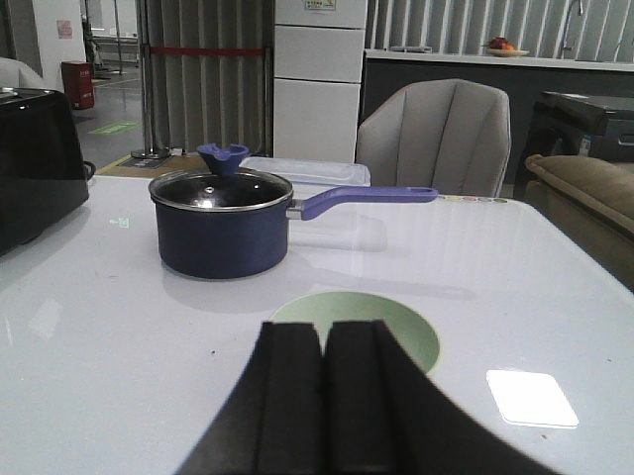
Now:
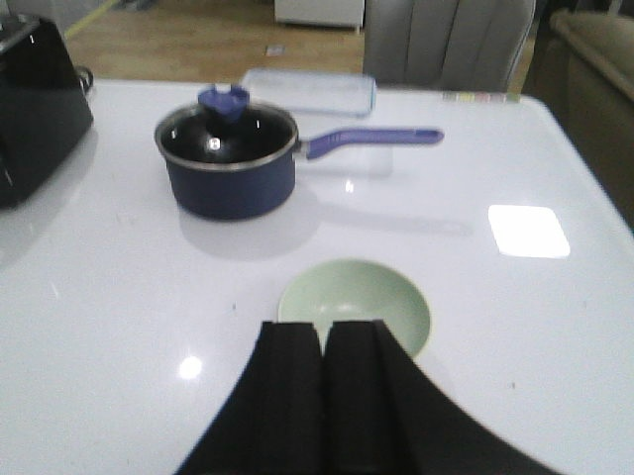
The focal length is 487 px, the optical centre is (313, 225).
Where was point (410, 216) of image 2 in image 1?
[408, 280]
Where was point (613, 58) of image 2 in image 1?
[589, 189]
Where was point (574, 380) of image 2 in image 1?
[612, 431]
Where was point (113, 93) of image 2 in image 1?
[112, 183]
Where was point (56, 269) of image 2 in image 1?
[20, 315]
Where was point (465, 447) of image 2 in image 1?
on the gripper
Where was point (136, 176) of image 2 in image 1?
[123, 243]
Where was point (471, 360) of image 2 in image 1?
[489, 410]
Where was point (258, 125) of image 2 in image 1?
[255, 187]
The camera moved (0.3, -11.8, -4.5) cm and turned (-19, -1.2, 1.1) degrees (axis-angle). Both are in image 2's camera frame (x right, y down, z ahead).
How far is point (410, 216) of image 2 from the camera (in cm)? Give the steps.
Match in image 1: (408, 280)
Lens distortion: small
With the camera's turn undone = (408, 280) rotated by (19, 1.2, -1.1) degrees = (420, 114)
Shift in y = 114 - 216 = -102 px
Pixels from centre = 114 - 225 = -111 px
Depth = (focal length * move down - pixels from centre * move ahead) / shift = (487 * (-11.8) - (-111) * (-4.5)) / (-102) = (-5746.6 - 499.5) / (-102) = -6246.1 / (-102) = 61.2 cm
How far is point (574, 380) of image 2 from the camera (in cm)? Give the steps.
Match in image 1: (612, 431)
Lens distortion: small
With the camera's turn undone = (612, 431) rotated by (19, 1.2, -1.1) degrees = (605, 254)
Shift in y = 254 - 380 = -126 px
Pixels from centre = 254 - 225 = 29 px
Depth = (focal length * move down - pixels from centre * move ahead) / shift = (487 * (-11.8) - 29 * (-4.5)) / (-126) = (-5746.6 - (-130.5)) / (-126) = -5616.1 / (-126) = 44.6 cm
